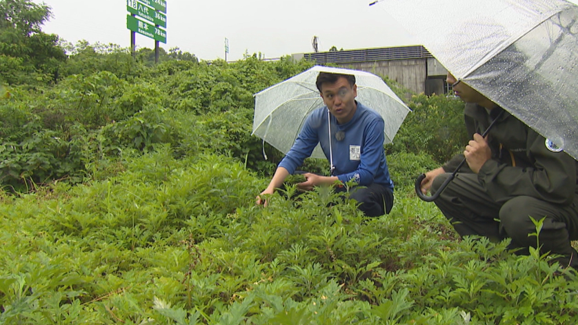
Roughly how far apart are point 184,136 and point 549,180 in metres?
4.70

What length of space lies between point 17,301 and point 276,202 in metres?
1.65

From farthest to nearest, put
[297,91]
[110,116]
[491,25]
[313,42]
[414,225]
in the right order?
[313,42] > [110,116] > [297,91] > [414,225] > [491,25]

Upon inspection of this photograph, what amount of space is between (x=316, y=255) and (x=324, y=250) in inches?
2.3

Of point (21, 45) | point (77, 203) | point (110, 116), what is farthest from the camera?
point (21, 45)

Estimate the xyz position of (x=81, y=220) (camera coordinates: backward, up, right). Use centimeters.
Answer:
(-343, -41, -145)

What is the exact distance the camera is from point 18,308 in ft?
5.10

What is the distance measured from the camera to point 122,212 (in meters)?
3.53

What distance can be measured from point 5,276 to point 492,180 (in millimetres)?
2370

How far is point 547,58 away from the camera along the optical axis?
2295 mm

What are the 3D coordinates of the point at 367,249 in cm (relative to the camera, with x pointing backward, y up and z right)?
(-238, -45, 41)

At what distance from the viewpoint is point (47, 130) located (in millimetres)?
6026

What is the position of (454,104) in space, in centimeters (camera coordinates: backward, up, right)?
(-1008, 129, 370)

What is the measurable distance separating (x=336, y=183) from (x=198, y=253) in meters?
1.16

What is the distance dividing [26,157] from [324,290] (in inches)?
201

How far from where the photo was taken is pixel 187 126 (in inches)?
260

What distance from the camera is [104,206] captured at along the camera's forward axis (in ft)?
12.5

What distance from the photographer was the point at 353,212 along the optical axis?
269 centimetres

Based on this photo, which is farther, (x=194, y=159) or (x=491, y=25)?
(x=194, y=159)

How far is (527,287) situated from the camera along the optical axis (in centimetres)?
179

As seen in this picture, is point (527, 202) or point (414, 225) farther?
point (414, 225)

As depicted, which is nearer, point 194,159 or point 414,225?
point 414,225

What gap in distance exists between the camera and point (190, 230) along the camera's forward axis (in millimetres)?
3128
